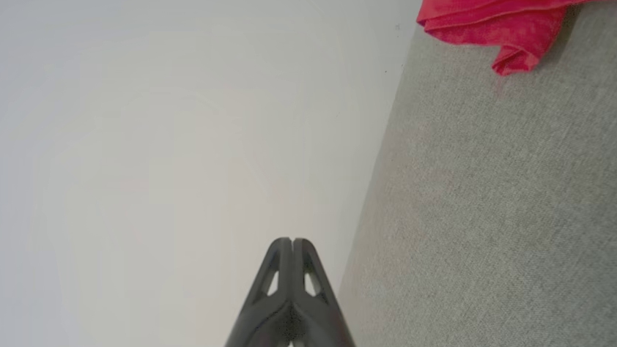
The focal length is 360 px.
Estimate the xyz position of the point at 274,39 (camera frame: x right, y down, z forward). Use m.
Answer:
(-0.053, -0.206, 0.581)

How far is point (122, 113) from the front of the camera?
563 millimetres

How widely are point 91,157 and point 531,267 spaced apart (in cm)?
60.7

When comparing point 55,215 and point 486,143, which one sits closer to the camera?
point 486,143

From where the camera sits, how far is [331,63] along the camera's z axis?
0.600m

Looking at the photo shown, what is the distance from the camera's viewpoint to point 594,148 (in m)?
0.148

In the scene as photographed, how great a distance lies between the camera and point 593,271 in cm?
13.9

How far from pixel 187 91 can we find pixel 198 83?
22mm

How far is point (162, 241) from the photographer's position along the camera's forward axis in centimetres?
62.1

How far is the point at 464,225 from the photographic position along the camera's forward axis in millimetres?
218

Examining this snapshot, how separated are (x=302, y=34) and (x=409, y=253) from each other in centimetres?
41.8

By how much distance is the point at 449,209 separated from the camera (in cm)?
23.6

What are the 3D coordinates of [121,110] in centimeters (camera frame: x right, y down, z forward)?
(-29.3, -9.9, 56.3)

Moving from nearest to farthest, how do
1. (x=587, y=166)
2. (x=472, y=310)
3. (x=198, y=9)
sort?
(x=587, y=166)
(x=472, y=310)
(x=198, y=9)

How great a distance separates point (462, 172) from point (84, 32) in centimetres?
54.3

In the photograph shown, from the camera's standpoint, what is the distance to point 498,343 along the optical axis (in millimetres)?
177

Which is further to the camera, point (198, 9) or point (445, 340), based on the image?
point (198, 9)

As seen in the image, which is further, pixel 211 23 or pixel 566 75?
pixel 211 23

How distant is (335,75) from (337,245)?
318 millimetres

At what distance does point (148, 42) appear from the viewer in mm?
556

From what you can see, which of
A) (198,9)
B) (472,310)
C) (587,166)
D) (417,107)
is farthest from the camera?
(198,9)

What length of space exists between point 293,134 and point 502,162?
455mm

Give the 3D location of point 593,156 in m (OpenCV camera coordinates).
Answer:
(0.113, -0.007, 0.147)
